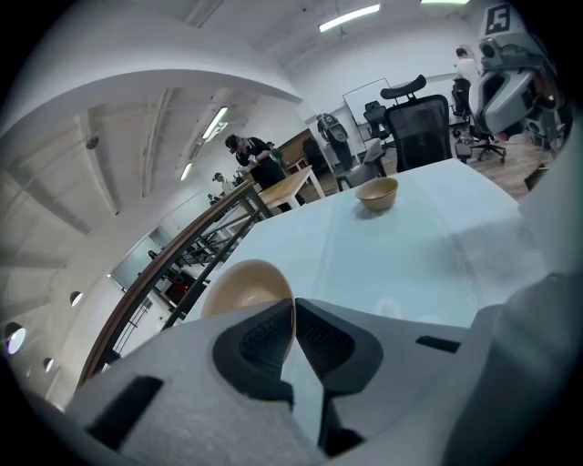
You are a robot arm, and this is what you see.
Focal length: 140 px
which nearer pixel column 237, row 121 vs pixel column 342, row 148	Pixel column 342, row 148
farther one between pixel column 383, row 249 and pixel column 256, row 146	Pixel column 256, row 146
pixel column 186, row 304 depth value	0.55 m
pixel column 204, row 118 distance from viewpoint	2.71 m
range to pixel column 355, row 182	1.04 m
